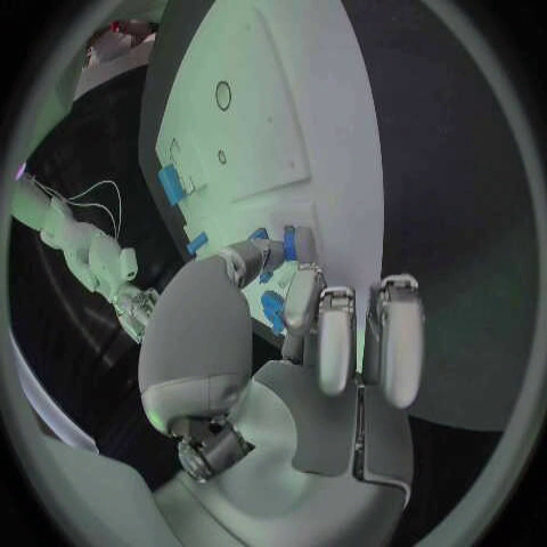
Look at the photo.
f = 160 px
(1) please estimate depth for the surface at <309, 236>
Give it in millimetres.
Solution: It's about 126 mm away.
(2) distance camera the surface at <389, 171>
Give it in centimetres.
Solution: About 7.4 cm from the camera.
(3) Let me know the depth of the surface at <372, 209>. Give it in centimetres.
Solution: The depth is 9.3 cm.
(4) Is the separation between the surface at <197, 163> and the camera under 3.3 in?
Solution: No.
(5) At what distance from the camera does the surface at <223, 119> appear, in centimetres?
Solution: I'd estimate 11.2 cm.
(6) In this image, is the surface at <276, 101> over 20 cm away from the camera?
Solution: No.
